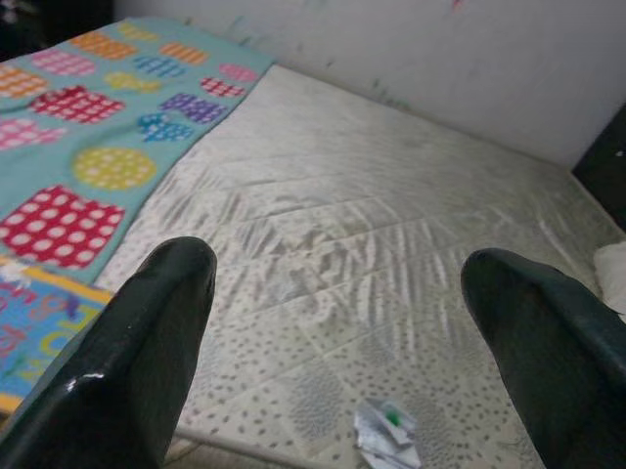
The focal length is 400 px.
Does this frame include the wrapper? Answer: yes
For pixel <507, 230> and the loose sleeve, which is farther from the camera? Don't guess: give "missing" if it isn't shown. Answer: missing
